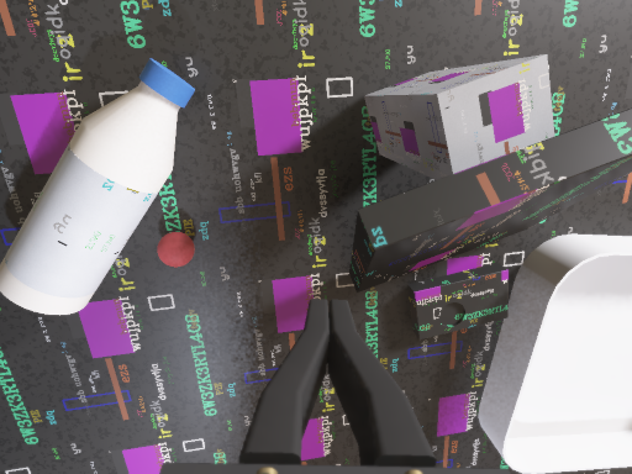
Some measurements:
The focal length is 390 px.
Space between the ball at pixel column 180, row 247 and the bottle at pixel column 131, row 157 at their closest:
0.8 inches
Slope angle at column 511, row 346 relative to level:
90°
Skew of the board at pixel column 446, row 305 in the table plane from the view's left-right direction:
10°
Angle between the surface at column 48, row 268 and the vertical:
87°
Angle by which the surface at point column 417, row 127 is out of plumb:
0°
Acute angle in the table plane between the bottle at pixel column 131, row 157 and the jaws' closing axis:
56°
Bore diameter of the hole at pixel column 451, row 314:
1.0 inches
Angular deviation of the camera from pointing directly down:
21°
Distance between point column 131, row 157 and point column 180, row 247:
3.1 inches
